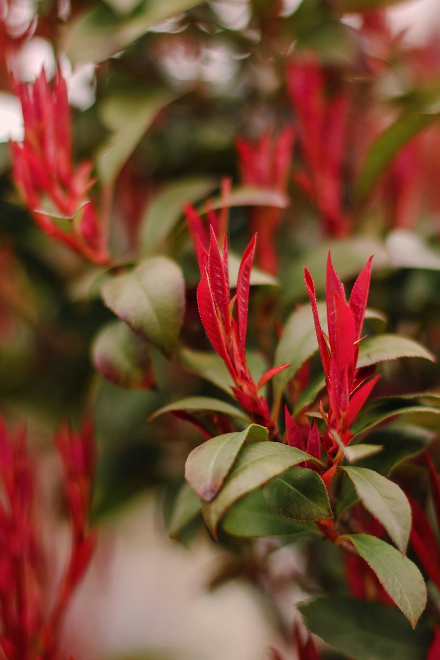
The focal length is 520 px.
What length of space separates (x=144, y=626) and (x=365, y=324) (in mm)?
706

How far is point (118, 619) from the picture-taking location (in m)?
0.91

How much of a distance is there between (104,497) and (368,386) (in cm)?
42

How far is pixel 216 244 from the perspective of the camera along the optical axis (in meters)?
0.31

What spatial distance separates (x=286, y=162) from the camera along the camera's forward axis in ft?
1.77

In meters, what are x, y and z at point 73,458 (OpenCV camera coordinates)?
(-0.15, 0.13, 0.53)

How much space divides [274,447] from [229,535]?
29 centimetres

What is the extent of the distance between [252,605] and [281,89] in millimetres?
855

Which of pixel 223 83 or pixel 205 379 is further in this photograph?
pixel 223 83

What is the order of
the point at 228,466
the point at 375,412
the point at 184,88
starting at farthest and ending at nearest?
the point at 184,88, the point at 375,412, the point at 228,466

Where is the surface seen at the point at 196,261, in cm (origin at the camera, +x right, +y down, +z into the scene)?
(-2, -7, 53)

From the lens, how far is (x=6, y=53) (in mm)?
668

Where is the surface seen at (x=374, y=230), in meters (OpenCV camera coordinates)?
(0.20, -0.13, 0.67)

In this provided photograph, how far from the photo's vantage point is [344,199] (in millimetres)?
780

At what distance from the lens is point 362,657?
1.25ft

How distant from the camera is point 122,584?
96cm

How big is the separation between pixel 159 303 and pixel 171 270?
1.4 inches

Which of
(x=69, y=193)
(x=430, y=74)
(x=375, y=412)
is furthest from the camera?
(x=430, y=74)

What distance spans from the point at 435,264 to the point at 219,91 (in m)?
0.45

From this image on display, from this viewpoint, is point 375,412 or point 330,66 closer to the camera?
point 375,412

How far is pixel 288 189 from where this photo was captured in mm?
665

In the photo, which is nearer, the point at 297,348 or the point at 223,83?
the point at 297,348

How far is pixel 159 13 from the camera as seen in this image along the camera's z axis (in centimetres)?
54
